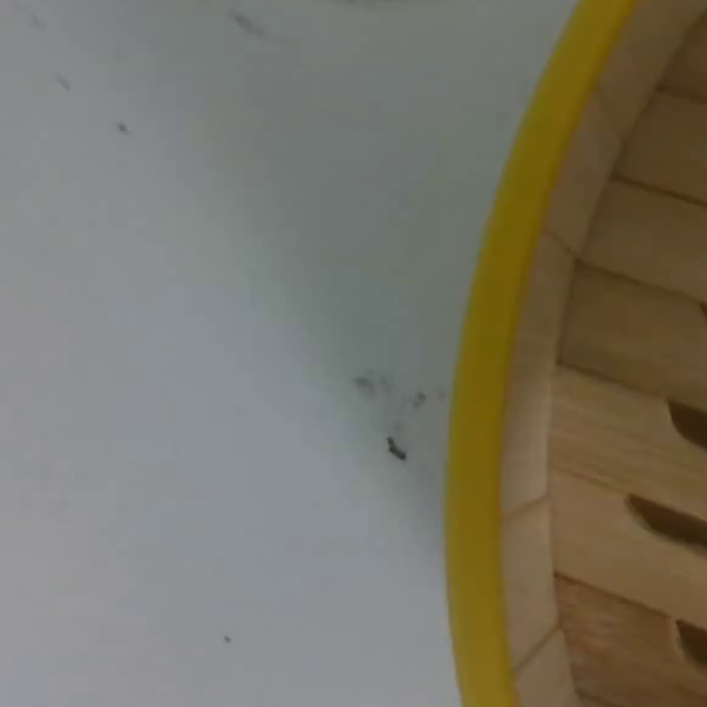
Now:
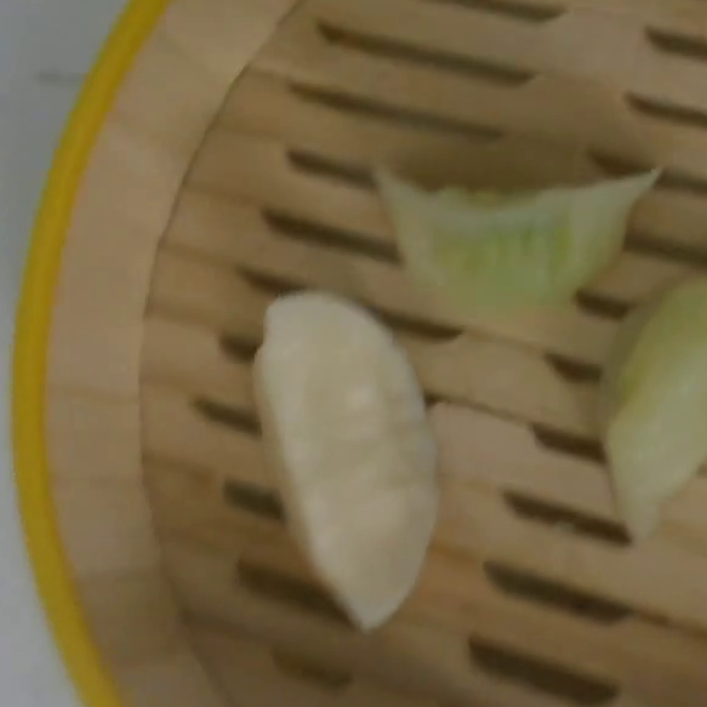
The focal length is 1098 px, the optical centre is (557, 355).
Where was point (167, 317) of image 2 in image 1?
[592, 375]
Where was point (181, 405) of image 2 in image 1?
[614, 506]
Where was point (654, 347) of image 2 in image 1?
out of view
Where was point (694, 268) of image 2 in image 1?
out of view
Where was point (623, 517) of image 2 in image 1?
out of view
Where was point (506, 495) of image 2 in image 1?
out of view
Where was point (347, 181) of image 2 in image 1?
out of view
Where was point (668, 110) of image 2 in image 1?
out of view
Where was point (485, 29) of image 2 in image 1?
out of view
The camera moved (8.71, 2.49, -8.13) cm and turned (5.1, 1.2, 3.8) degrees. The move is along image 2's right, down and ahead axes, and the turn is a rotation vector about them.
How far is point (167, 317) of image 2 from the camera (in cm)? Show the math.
In image 1: (592, 375)
Lens distortion: small
Corrected for the turn = (592, 375) rotated by (-5.1, -1.2, -3.8) degrees = (574, 471)
Disparity in x = 574 - 167 = 407 px
Pixels from centre = 574 - 557 = 17 px
Depth = (focal length * move right - pixels from centre * move ahead) / disparity = (1098 * 8.71 - 17 * (-8.13)) / 407 = (9563.58 - (-138.21)) / 407 = 9701.79 / 407 = 23.8 cm
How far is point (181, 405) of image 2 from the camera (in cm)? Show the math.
In image 1: (614, 506)
Lens distortion: small
Corrected for the turn = (614, 506) rotated by (-5.1, -1.2, -3.8) degrees = (605, 603)
Disparity in x = 605 - 181 = 424 px
Pixels from centre = 605 - 557 = 48 px
Depth = (focal length * move right - pixels from centre * move ahead) / disparity = (1098 * 8.71 - 48 * (-8.13)) / 424 = (9563.58 - (-390.24)) / 424 = 9953.82 / 424 = 23.5 cm
